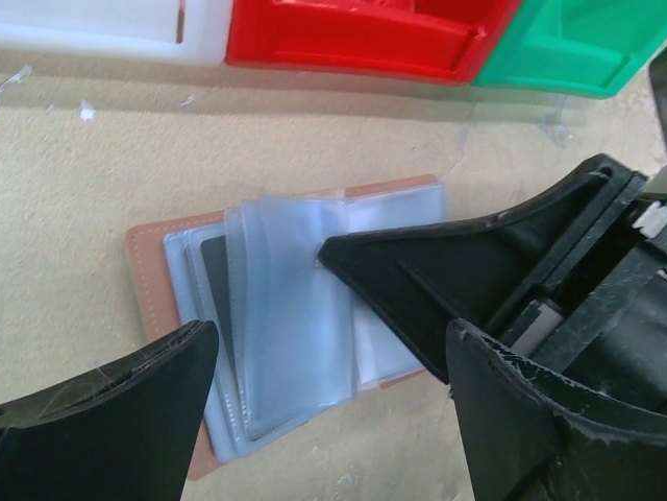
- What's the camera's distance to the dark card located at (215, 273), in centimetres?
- 18.5 centimetres or so.
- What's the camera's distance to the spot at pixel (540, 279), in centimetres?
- 15.3 centimetres or so.
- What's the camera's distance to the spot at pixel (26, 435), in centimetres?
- 6.2 centimetres or so.
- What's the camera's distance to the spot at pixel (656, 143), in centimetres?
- 35.1 centimetres or so.
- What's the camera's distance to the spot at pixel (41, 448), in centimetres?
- 6.5 centimetres or so.
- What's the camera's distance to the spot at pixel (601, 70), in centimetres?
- 24.8 centimetres or so.
